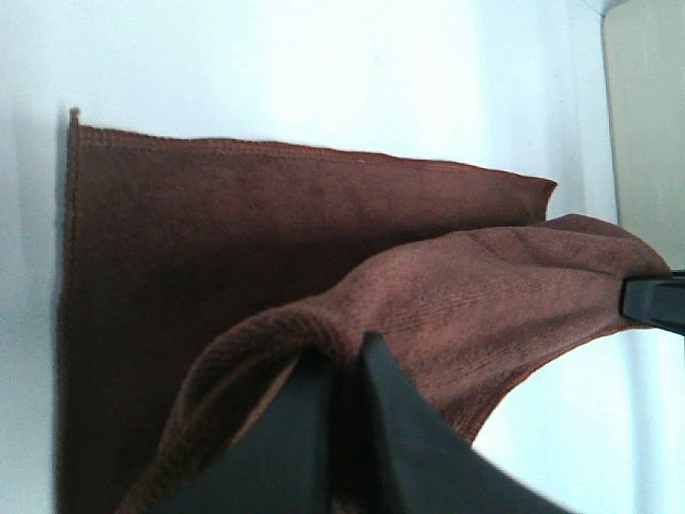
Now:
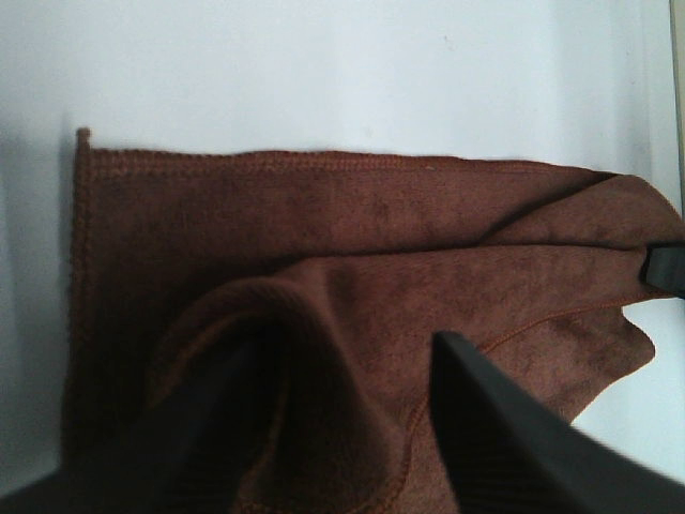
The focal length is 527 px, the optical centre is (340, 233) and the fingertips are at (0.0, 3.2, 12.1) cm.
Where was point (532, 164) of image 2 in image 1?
[458, 165]
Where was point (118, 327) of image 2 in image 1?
[99, 259]
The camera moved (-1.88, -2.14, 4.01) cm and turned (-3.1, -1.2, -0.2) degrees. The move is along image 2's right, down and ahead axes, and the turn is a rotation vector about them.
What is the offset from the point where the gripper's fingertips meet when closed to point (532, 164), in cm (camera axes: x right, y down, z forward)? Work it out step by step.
Same point in image 1: (458, 165)
Lens distortion: small
Without the rotation = (458, 165) rotated by (3.1, 1.2, 0.2) degrees = (471, 136)
Shift in x = 471 − 532 = -61 px
Pixels from centre = 471 − 340 = 131 px
Depth = (focal length × move right − pixels from centre × move ahead) ÷ shift = (527 × (-1.88) − 131 × 4.01) ÷ (-61) = (-990.76 − 525.31) ÷ (-61) = -1516.07 ÷ (-61) = 24.9 cm
Right of the camera = (x − centre x) × depth ÷ focal length = (532 − 340) × 24.9 ÷ 527 = 9.1 cm
Down from the camera = (y − centre y) × depth ÷ focal length = (164 − 233) × 24.9 ÷ 527 = -3.3 cm
From the fingertips = (right, down, depth) − fingertips = (9.1, -3.3, 24.9) − (0.0, 3.2, 12.1) = (9.1, -6.5, 12.8) cm
Would closing now pinch that exact spot? no
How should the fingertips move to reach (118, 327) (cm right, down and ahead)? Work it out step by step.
Same point in image 1: (99, 259)
Lens distortion: small
Without the rotation = (99, 259) rotated by (3.1, 1.2, 0.2) degrees = (112, 230)
Shift in y = 230 − 327 = -97 px
Pixels from centre = 230 − 233 = -3 px
Depth = (focal length × move down − pixels from centre × move ahead) ÷ shift = (527 × (-2.14) − (-3) × 4.01) ÷ (-97) = (-1127.78 − (-12.03)) ÷ (-97) = -1115.75 ÷ (-97) = 11.5 cm
Right of the camera = (x − centre x) × depth ÷ focal length = (118 − 340) × 11.5 ÷ 527 = -4.8 cm
Down from the camera = (y − centre y) × depth ÷ focal length = (327 − 233) × 11.5 ÷ 527 = 2.1 cm
From the fingertips = (right, down, depth) − fingertips = (-4.8, 2.1, 11.5) − (0.0, 3.2, 12.1) = (-4.8, -1.1, -0.6) cm
Would closing now pinch that exact spot? maybe
